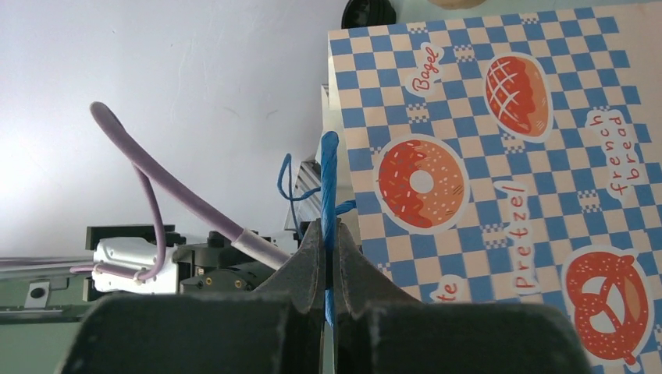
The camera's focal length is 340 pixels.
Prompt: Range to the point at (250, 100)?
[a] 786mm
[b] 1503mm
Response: a

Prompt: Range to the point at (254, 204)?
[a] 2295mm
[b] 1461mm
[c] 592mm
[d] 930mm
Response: d

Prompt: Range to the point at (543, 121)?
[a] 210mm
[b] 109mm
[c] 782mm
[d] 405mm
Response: a

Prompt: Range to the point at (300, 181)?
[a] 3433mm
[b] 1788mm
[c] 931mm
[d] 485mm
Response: c

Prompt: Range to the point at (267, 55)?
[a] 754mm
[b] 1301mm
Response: a

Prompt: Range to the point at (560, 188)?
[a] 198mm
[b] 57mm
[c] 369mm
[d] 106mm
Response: a

